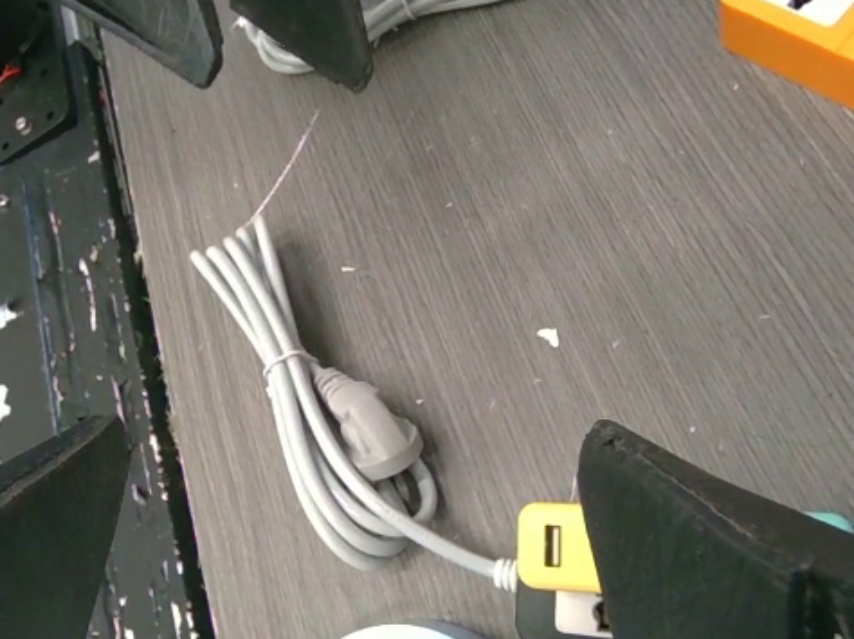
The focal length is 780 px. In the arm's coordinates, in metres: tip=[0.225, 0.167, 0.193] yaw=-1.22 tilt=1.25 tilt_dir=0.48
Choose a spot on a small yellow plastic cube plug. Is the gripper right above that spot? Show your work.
Small yellow plastic cube plug: pixel (554, 546)
Going straight down, the gripper lands at: (530, 535)
Gap right in the picture ≈ 0.020 m
Gap up in the picture ≈ -0.012 m
Picture right, in the arm's axes = (cos(yaw), sin(yaw)) = (cos(-1.22), sin(-1.22)) = (0.344, -0.939)
Picture up, in the arm's axes = (-sin(yaw), cos(yaw)) = (0.939, 0.344)
Move = gap right × picture right + gap up × picture up = 0.020 × (0.344, -0.939) + (-0.012) × (0.939, 0.344) = (-0.004, -0.023) m
Target = tip + move = (0.225, 0.167) + (-0.004, -0.023) = (0.221, 0.144) m
Distance to move = √((-0.004)² + (-0.023)²) = 0.023 m
Lined up (within 0.02 m)? 0.023 ≥ 0.02, so no
